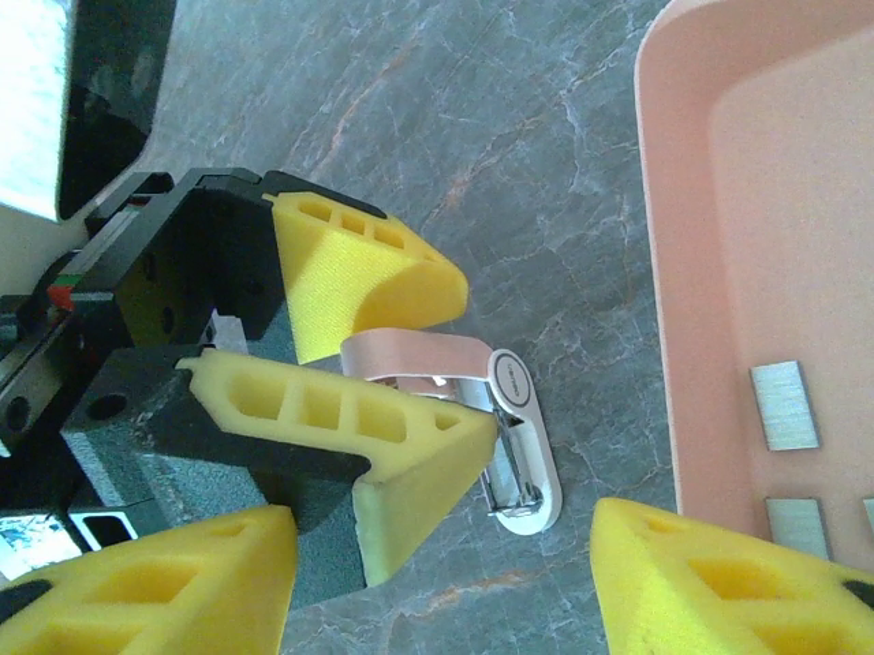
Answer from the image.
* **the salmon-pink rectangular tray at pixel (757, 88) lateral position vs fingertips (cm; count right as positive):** +10
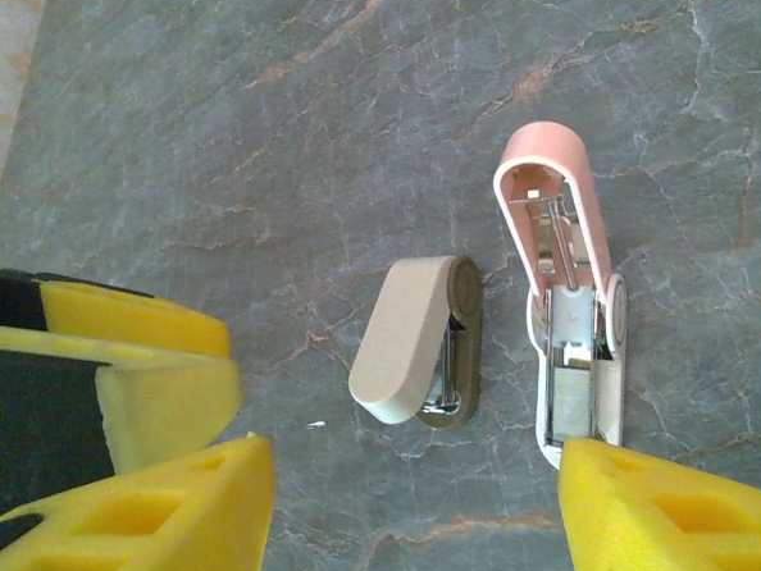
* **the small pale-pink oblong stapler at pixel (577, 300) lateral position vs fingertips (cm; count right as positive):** +5
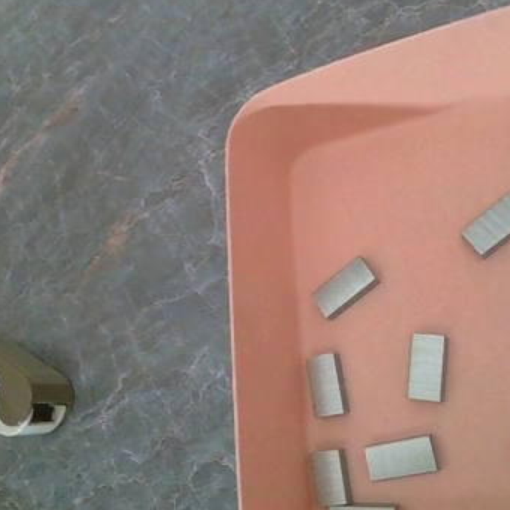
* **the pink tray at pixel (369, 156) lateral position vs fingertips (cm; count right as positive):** +4
